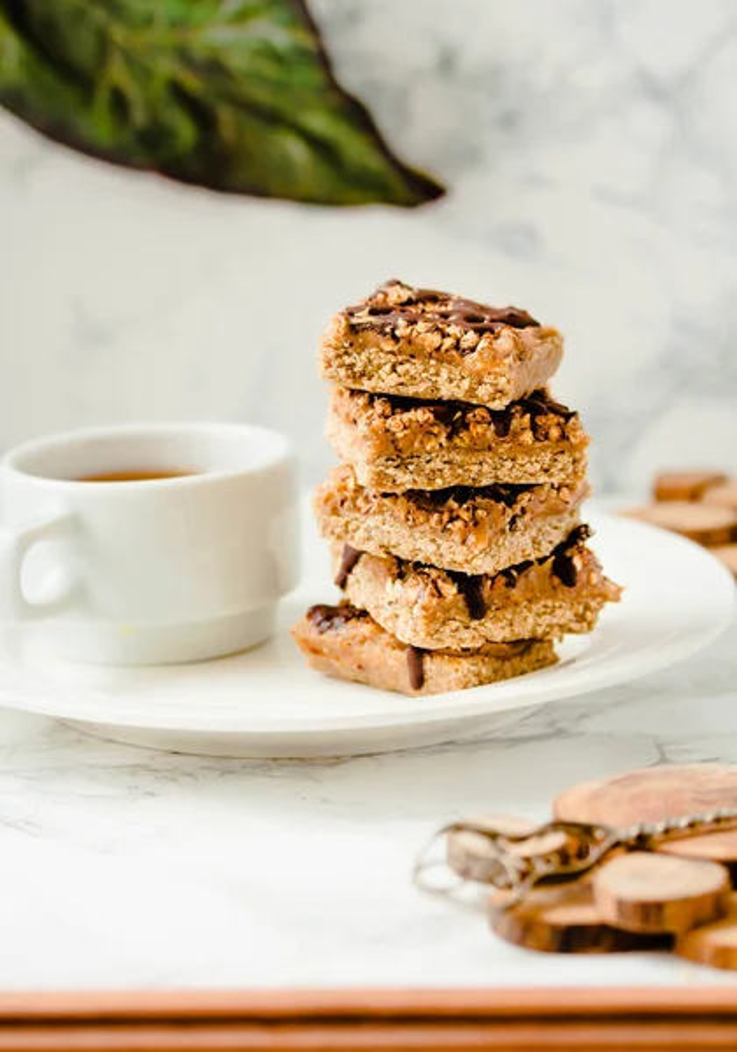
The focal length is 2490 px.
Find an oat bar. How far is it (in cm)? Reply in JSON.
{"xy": [478, 597], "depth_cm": 66.9}
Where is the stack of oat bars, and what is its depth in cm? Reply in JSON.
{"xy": [448, 498], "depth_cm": 66.8}
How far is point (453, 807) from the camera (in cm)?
63.7
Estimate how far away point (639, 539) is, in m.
0.790
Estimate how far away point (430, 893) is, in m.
0.590
